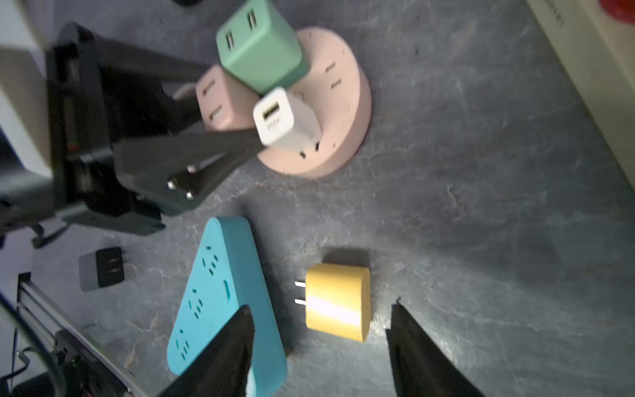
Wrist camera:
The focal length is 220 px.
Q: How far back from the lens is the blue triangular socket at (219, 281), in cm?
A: It's roughly 18.1cm from the lens.
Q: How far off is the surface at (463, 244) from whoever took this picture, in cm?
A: I'd estimate 14.7cm.
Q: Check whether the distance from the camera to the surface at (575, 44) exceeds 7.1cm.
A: yes
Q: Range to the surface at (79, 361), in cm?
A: It's 33.5cm away.
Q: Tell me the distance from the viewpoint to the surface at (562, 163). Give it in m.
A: Around 0.128m.
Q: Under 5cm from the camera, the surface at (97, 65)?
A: no
